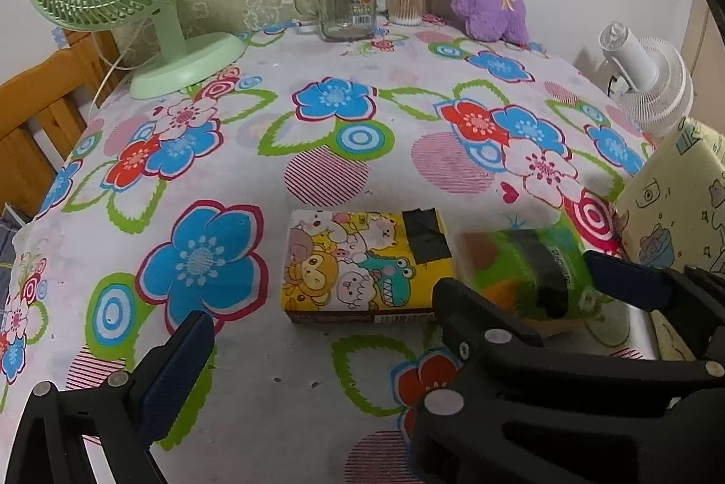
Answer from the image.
From where the picture was taken, the yellow cartoon tissue pack located at column 365, row 266 is about 5.1 inches away.
Measured end to end, the yellow cartoon tissue pack located at column 365, row 266 is approximately 2.8 inches.
